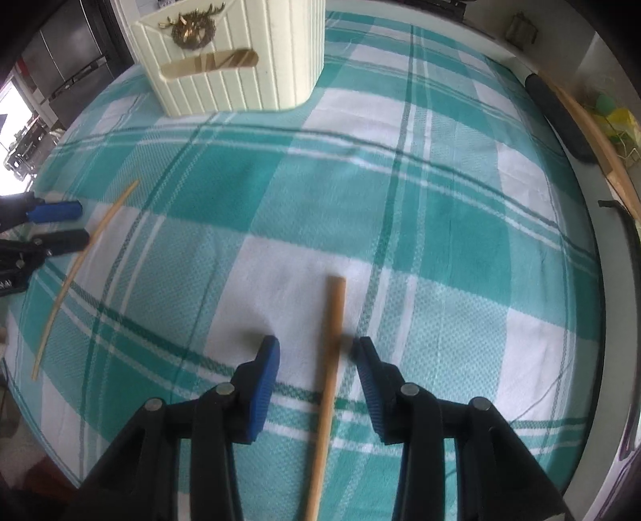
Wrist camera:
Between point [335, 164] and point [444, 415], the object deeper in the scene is point [335, 164].
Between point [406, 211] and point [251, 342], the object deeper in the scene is point [406, 211].
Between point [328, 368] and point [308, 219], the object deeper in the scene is point [308, 219].
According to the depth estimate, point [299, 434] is 11.1 cm from the camera.
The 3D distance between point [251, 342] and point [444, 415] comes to 9.9 cm.
